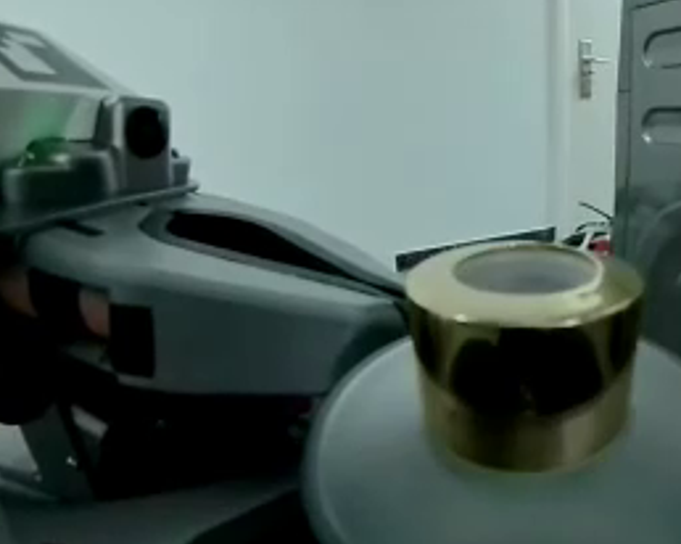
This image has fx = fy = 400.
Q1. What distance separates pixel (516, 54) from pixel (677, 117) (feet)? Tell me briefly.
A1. Estimated: 5.4 feet.

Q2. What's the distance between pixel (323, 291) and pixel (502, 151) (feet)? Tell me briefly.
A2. It comes to 6.4 feet.

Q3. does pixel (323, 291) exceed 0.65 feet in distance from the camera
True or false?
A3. False

